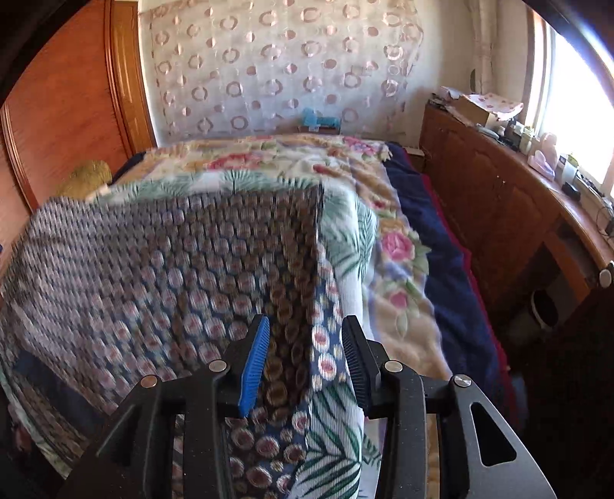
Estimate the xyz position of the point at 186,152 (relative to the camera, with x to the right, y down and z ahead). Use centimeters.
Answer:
(-67.5, -62.4, 115.5)

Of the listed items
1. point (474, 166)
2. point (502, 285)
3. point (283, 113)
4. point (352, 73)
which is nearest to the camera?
point (502, 285)

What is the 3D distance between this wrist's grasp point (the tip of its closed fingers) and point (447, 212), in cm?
164.4

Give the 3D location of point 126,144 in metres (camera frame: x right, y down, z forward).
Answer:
(-1.005, -0.667, 0.955)

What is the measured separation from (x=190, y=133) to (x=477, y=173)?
225.8cm

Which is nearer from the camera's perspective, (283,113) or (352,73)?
(352,73)

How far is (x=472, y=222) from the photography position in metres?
1.128

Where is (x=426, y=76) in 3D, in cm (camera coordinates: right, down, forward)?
(94.3, -145.3, 127.5)

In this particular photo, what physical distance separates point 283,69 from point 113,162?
136.4cm

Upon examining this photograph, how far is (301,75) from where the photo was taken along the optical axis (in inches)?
56.50

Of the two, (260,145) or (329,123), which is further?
(329,123)

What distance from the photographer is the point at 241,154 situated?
1118mm

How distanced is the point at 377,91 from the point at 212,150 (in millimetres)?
1303

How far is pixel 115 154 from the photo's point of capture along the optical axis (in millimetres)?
894

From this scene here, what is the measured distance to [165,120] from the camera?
5.512ft

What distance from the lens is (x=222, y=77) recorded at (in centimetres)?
142.6

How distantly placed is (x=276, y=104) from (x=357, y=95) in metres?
0.644

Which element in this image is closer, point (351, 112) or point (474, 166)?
point (474, 166)

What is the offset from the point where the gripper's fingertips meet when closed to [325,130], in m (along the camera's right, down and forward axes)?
(0.153, -1.019, 1.474)

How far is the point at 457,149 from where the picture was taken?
3.908 ft

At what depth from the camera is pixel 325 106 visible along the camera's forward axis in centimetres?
161.1

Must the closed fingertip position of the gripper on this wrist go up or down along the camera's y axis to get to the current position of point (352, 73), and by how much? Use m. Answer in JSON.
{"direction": "up", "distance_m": 1.455}

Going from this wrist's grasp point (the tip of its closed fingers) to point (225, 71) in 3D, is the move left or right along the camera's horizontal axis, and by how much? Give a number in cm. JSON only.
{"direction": "left", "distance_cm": 63.0}

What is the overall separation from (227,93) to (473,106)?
1.818 metres

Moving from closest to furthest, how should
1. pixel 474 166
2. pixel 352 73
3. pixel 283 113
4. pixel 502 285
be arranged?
pixel 502 285
pixel 474 166
pixel 352 73
pixel 283 113

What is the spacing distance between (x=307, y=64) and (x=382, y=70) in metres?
0.564

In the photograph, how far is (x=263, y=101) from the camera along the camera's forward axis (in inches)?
62.95
